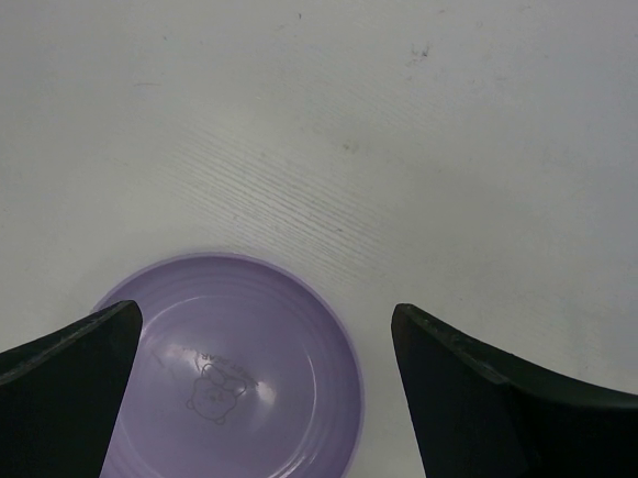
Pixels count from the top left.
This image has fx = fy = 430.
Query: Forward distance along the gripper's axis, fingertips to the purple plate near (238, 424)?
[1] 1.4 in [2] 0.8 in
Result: 2
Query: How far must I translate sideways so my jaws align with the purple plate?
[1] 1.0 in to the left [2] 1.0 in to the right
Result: 1
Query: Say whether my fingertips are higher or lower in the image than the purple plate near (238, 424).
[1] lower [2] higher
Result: 2
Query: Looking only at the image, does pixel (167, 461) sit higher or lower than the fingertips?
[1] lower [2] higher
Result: 1
